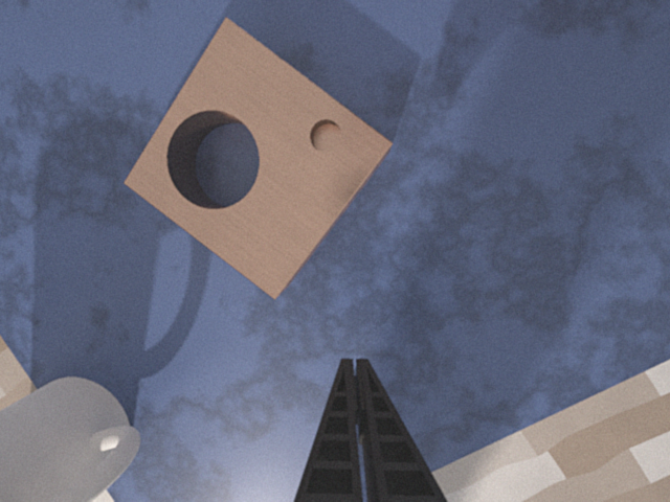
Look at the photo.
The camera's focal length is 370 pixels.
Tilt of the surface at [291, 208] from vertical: 90 degrees
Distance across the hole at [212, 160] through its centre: 43 mm
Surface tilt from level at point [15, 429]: 90 degrees
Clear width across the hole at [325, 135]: 14 mm
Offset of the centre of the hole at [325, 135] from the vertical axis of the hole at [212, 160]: 52 mm
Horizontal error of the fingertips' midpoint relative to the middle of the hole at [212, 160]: 99 mm
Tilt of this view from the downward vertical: 9 degrees
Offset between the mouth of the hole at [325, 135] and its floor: 10 mm
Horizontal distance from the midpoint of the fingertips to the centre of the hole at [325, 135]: 85 mm
